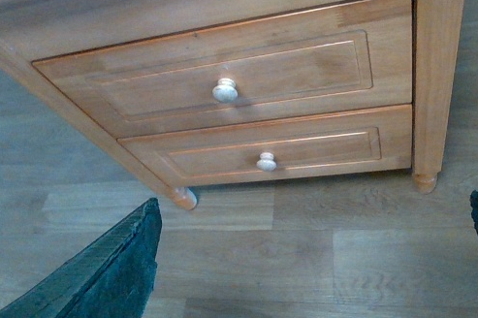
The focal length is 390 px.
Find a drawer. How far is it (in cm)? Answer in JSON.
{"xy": [371, 139], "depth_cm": 47.7}
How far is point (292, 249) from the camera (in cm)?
62.5
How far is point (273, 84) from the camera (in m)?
0.398
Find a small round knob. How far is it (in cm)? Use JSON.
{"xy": [225, 92], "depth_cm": 38.6}
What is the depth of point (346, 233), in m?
0.616
